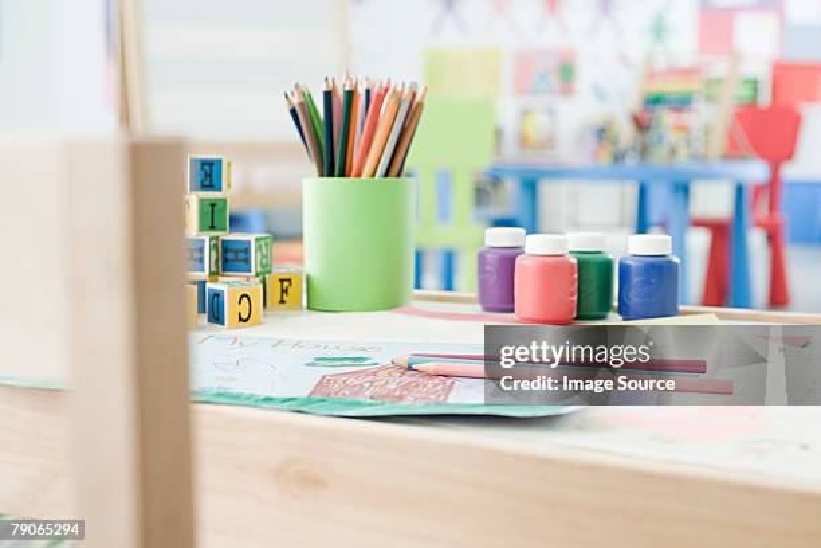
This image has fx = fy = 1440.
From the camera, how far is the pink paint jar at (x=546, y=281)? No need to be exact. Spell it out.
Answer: nine hundred fifty-one millimetres
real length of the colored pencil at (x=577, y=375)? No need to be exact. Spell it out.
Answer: one hundred eighty-three millimetres
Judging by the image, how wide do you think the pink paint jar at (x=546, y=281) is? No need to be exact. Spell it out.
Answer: forty-one millimetres
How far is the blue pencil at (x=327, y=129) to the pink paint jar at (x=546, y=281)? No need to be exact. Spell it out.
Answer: one hundred ninety-four millimetres
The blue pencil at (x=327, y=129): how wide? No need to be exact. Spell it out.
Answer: seven millimetres
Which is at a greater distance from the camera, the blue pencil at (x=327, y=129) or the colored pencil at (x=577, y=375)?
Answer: the blue pencil
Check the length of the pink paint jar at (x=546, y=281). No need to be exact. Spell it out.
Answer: fifty-nine millimetres
